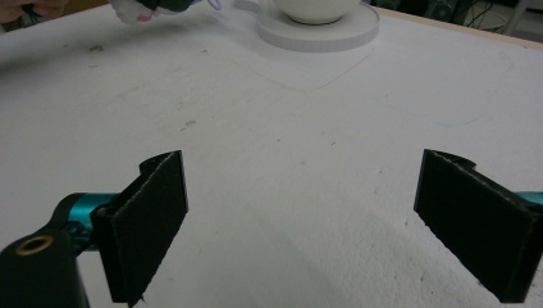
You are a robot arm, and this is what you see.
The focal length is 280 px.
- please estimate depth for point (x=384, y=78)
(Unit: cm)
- about 28.3 cm
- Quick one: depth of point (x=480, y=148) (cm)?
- about 20.9 cm
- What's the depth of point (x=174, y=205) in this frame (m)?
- about 0.092 m
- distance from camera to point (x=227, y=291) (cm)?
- about 14.6 cm
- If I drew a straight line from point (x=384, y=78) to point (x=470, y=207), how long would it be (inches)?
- about 9.2 in
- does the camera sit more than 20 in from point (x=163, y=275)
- nope
